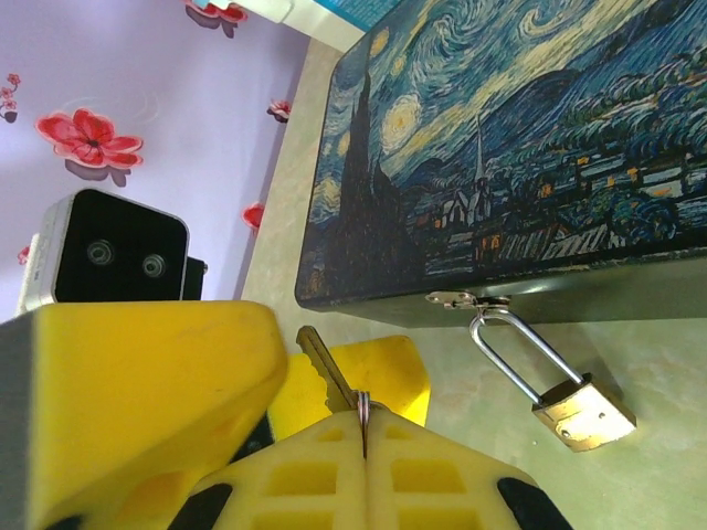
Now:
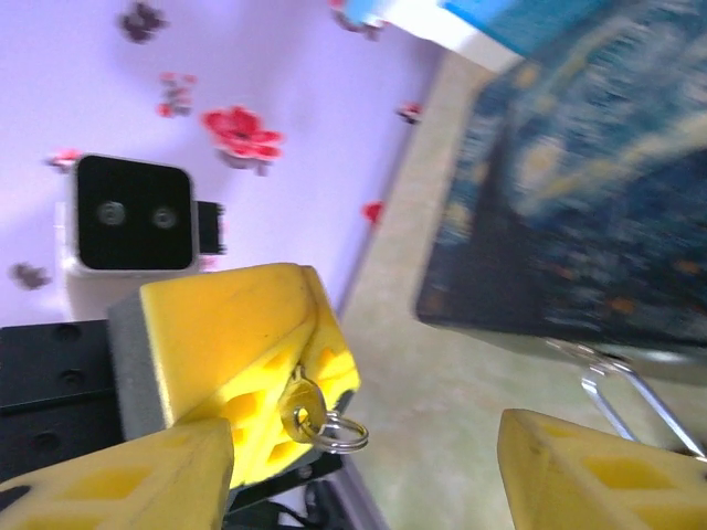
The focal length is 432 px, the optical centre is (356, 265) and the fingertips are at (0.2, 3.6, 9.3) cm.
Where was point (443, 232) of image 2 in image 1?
[317, 210]
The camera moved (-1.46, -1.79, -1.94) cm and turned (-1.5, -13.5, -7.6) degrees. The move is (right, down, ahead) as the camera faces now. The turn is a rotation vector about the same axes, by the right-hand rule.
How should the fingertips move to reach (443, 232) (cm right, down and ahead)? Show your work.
Match in image 1: (317, 210)
Lens distortion: small
Without the rotation = (317, 210) rotated by (1.5, 13.5, 7.6) degrees = (428, 200)
Parallax in y = 200 − 232 = -32 px
Pixels from centre = 200 − 265 = -65 px
Depth = (focal length × move down − pixels from centre × move ahead) ÷ parallax = (432 × (-1.79) − (-65) × (-1.94)) ÷ (-32) = (-773.28 − 126.1) ÷ (-32) = -899.38 ÷ (-32) = 28.1 cm
Right of the camera = (x − centre x) × depth ÷ focal length = (443 − 356) × 28.1 ÷ 432 = 5.7 cm
Down from the camera = (y − centre y) × depth ÷ focal length = (232 − 265) × 28.1 ÷ 432 = -2.1 cm
From the fingertips = (right, down, depth) − fingertips = (5.7, -2.1, 28.1) − (0.2, 3.6, 9.3) = (5.5, -5.7, 18.8) cm
Would closing now pinch that exact spot? no
